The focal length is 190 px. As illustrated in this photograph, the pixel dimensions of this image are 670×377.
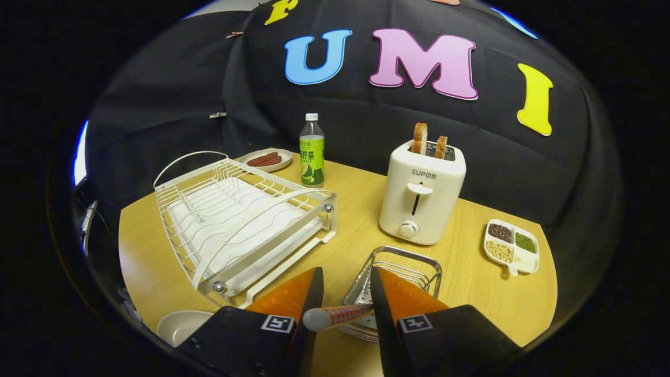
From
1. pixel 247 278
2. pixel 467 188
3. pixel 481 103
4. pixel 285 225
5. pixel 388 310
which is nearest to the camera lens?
pixel 388 310

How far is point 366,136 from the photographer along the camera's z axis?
0.621 meters

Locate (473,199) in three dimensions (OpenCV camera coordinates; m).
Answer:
(0.470, 0.037, 0.521)

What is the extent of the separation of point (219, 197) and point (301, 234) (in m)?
0.262

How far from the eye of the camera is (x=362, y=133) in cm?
62.2

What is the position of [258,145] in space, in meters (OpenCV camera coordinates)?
(-0.402, -0.258, 0.911)

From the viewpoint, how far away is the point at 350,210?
39.0cm

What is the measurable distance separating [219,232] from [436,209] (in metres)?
0.368

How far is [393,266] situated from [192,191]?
52.2cm

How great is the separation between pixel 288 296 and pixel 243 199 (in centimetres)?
35.4

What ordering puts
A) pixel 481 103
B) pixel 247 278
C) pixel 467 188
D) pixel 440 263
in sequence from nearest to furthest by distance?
pixel 247 278
pixel 440 263
pixel 481 103
pixel 467 188

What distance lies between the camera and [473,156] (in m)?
0.466

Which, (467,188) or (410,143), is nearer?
(410,143)

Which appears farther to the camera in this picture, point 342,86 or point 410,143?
point 342,86

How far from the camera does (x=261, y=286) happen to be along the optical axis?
0.676 feet

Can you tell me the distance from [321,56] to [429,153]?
0.590 metres

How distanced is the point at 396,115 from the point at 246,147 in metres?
0.805

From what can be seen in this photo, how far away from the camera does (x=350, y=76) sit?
1.769 ft

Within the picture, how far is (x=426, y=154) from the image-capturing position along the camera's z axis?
1.074ft

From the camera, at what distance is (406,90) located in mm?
479

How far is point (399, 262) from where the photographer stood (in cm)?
25.5

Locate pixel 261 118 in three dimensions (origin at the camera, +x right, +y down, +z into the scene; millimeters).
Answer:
(-369, -397, 828)
